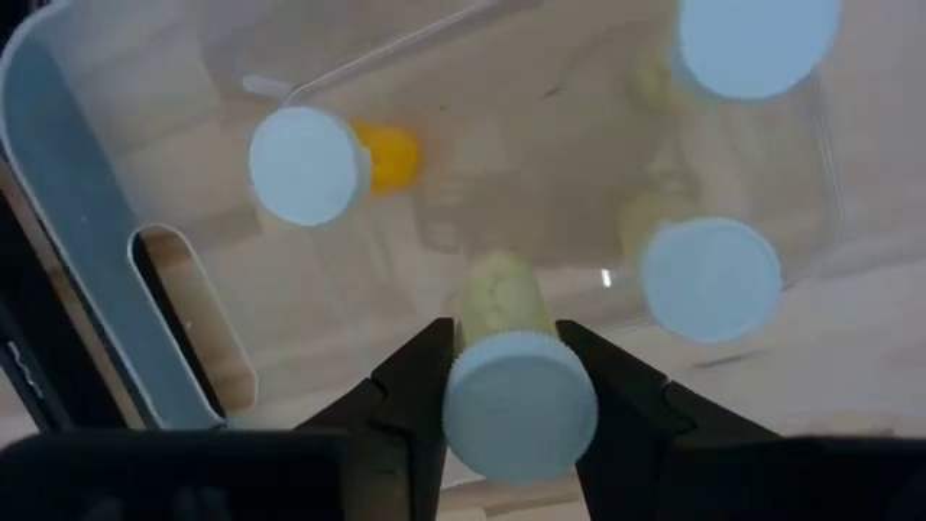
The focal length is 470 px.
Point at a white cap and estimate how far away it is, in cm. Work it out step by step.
Pixel: (518, 398)
Edges: (444, 408), (596, 408)
Size in the image = 596 - 444 = 152 px
Actual size ≈ 2.5 cm
Depth = focal length · actual size / size in the image = 470 · 2.5 / 152 = 7.7 cm
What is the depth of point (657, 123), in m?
0.151
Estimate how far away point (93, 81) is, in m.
0.178
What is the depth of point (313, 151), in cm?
10.3
